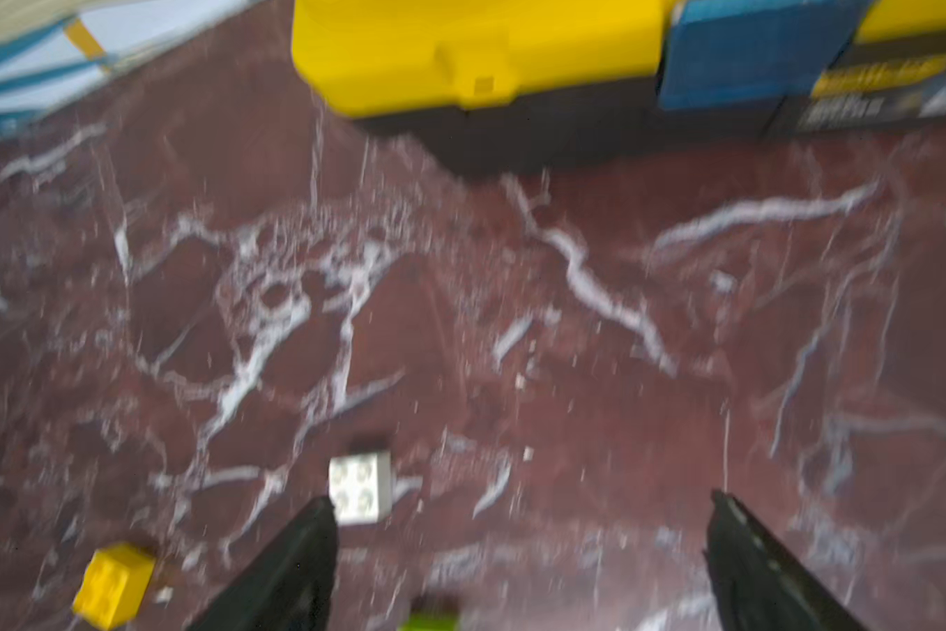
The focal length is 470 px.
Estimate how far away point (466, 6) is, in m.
0.170
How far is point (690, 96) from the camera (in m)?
0.202
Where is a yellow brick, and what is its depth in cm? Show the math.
Location: (120, 569)
Edge pixels: (84, 575), (142, 597)
Size in the image = sqrt((142 - 84)^2 + (597 - 575)^2) = 62 px
Physical size: about 4.0 cm
Depth = focal length * physical size / size in the image = 470 * 4.0 / 62 = 30.3 cm
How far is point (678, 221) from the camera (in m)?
0.300
